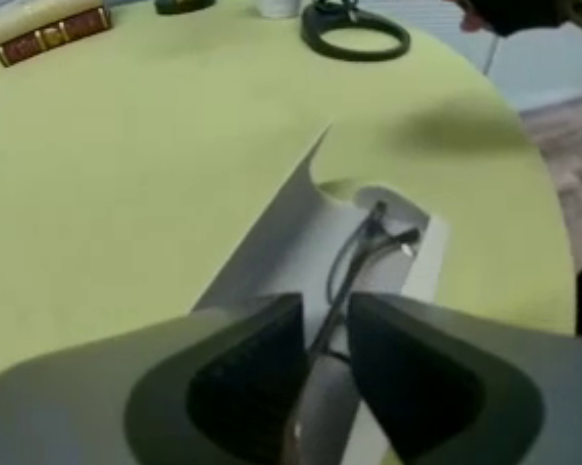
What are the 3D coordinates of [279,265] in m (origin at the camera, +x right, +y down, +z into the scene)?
(-0.006, 0.017, 0.168)

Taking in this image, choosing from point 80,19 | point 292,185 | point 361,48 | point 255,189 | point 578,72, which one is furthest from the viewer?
point 578,72

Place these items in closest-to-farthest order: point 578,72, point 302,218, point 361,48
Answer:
1. point 302,218
2. point 361,48
3. point 578,72

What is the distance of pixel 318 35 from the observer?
0.365 m

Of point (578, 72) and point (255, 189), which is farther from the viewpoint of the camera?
point (578, 72)

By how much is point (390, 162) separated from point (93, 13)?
586 millimetres

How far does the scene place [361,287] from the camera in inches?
6.22

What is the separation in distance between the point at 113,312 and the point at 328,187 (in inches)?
6.11

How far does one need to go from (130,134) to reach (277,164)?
0.492ft

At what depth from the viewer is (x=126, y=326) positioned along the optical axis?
0.167m

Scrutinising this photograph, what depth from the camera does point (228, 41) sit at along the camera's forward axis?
375 millimetres

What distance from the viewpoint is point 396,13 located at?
81.9 cm

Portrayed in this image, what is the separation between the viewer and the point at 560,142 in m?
1.232

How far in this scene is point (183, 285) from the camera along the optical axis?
7.05 inches

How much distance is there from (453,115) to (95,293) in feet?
1.040

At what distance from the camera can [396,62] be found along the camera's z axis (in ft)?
1.047

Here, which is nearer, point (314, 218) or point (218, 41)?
point (314, 218)

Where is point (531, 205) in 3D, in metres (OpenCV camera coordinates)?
(0.173, -0.010, 0.189)

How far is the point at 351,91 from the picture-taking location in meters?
0.283

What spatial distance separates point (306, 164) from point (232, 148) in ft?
0.336

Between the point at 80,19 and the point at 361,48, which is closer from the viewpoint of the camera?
the point at 361,48

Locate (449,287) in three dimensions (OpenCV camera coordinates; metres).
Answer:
(0.088, 0.035, 0.166)

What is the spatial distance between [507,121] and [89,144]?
1.325 feet
